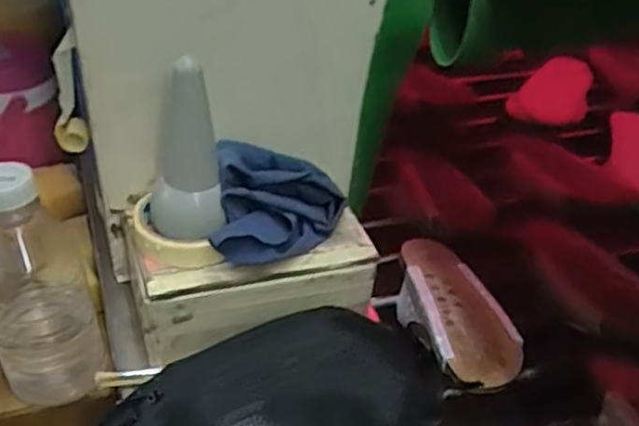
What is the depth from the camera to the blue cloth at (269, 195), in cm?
55.5
